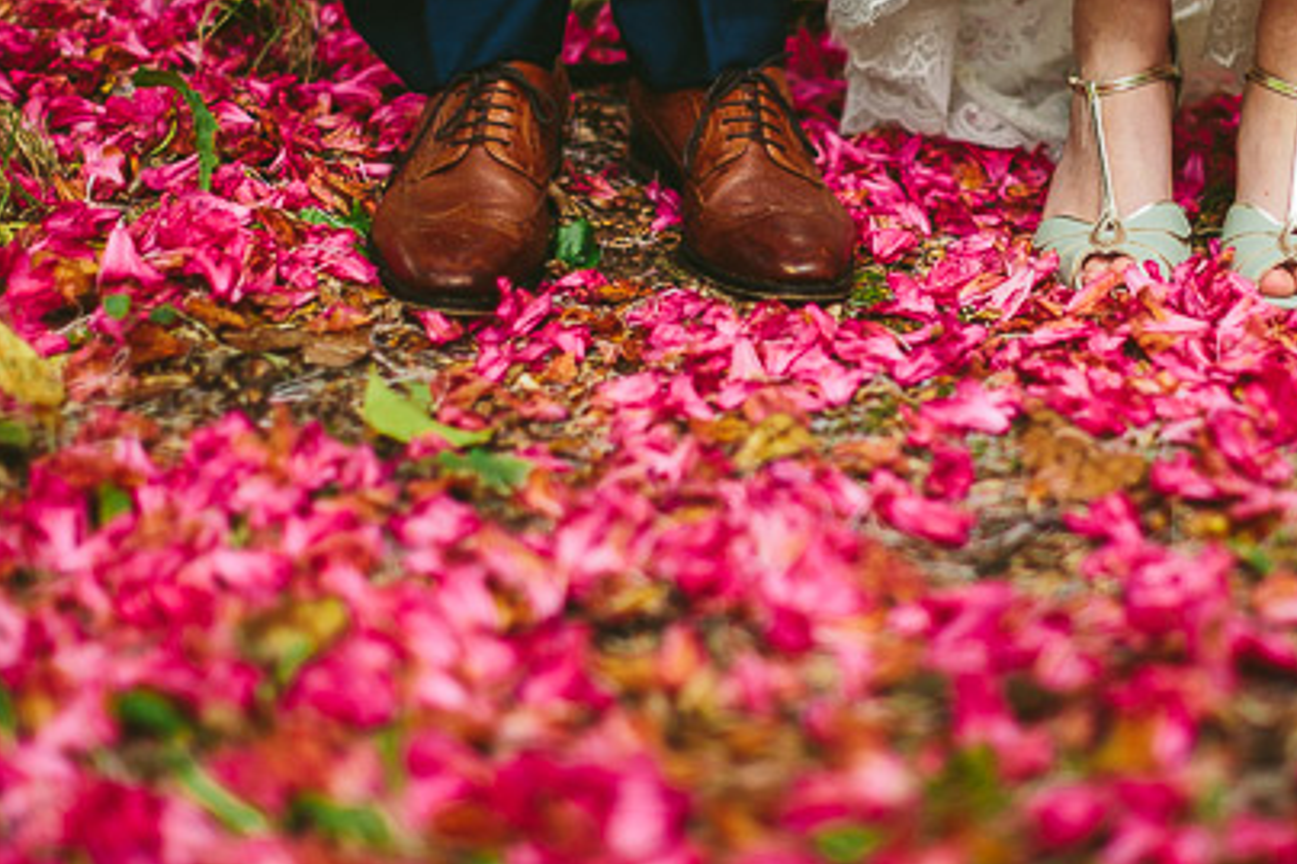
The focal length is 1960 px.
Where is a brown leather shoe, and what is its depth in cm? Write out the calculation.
Location: (476, 187)
Edge pixels: (422, 303), (531, 62)
Apparent span = sqrt((531 - 422)^2 + (303 - 62)^2) = 265 px
Actual span: about 15.3 cm
Depth = focal length * actual span / apparent span = 1960 * 15.3 / 265 = 113.2 cm
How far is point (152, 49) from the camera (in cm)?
137.4
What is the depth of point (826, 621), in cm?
85.5
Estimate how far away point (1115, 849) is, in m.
0.752
